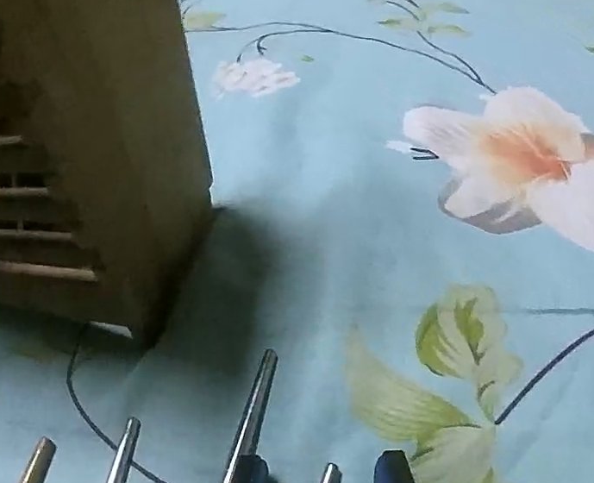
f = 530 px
Q1. please estimate depth for the spot at (150, 275)
I need it in cm. Round it. Spell it out.
A1. fourteen centimetres

Q2. How far does the spot at (552, 6) lie from the point of view of this shot (cm)? Round it. Spell it out.
A2. twenty-nine centimetres

Q3. From this vantage point, how far off is the spot at (469, 340) (cm)? Round it. Spell it out.
A3. fourteen centimetres

